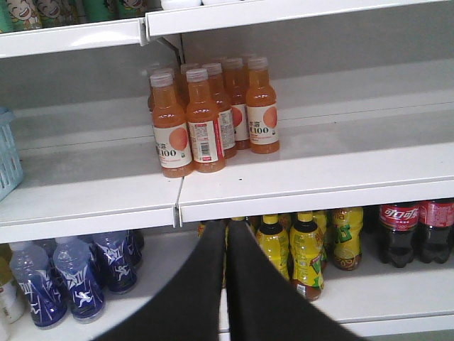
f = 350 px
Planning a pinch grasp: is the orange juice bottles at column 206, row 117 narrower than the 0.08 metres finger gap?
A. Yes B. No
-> A
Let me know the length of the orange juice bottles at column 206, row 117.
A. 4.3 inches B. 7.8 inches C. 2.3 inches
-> B
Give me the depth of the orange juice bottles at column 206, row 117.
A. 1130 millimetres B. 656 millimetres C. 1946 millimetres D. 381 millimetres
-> B
